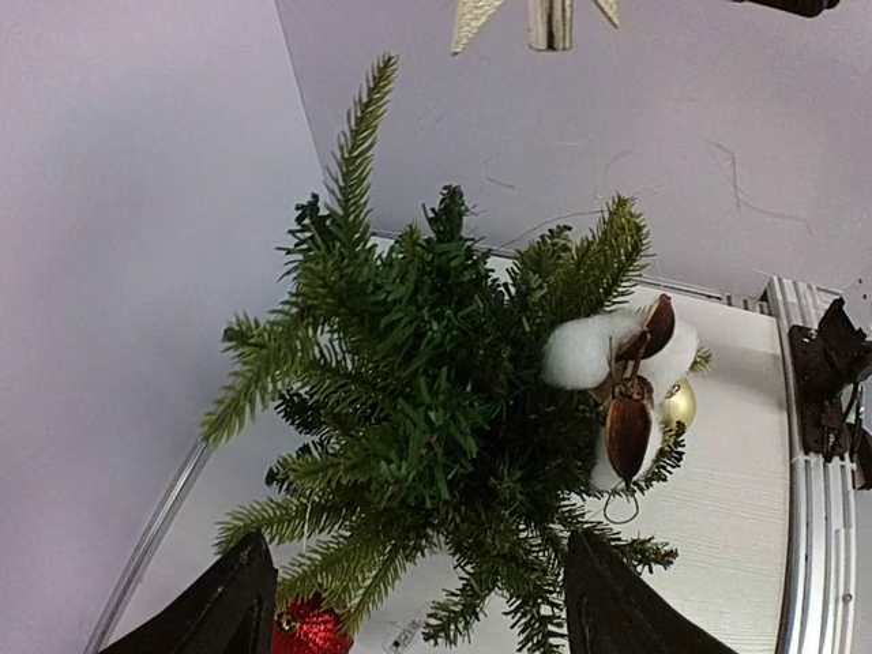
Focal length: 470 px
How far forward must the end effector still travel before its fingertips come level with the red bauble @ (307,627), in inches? Approx. 1.8 inches
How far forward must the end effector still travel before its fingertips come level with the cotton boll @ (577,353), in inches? Approx. 3.1 inches
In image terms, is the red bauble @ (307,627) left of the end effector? Yes
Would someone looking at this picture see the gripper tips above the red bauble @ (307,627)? Yes
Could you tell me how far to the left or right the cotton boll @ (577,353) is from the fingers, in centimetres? Right: 5.5 centimetres
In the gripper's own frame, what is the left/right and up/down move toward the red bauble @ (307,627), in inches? Left: 2.2 inches / down: 5.1 inches
